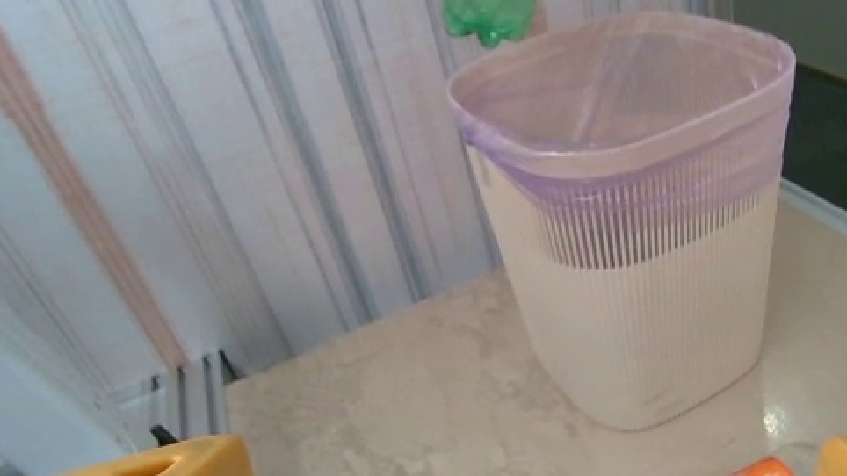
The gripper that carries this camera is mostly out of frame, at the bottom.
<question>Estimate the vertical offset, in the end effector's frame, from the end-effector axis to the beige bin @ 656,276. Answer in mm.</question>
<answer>202 down</answer>
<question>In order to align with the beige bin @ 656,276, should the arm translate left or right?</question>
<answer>right</answer>
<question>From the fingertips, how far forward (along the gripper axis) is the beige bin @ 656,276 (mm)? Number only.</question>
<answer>381</answer>
